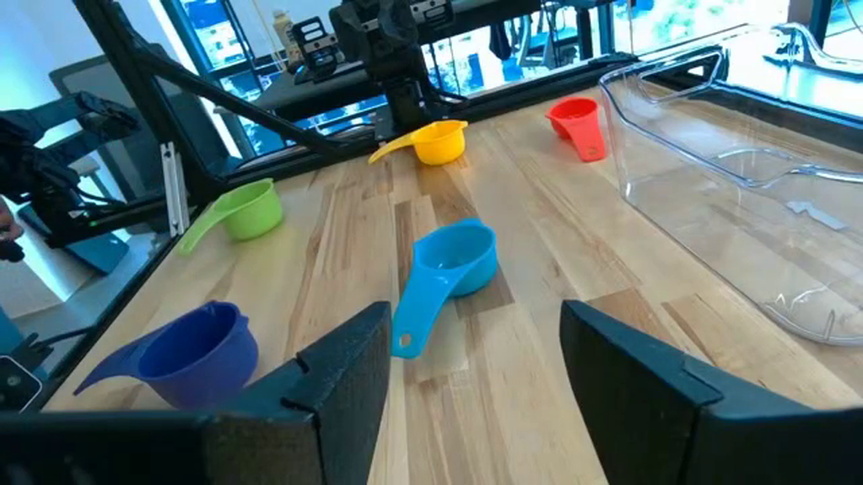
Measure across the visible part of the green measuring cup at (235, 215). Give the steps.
Physical size ≈ 13.0 cm
Endpoints: (186, 232), (279, 201)
Size in the image = sqrt((279 - 186)^2 + (232 - 201)^2) = 98 px
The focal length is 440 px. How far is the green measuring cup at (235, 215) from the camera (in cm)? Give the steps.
Distance = focal length * physical size / size in the image = 440 * 13.0 / 98 = 58.4 cm
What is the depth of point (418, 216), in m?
0.48
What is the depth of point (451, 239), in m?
0.37
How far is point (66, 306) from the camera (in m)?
2.54
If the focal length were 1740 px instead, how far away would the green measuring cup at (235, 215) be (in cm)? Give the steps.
Distance = focal length * physical size / size in the image = 1740 * 13.0 / 98 = 230.8 cm
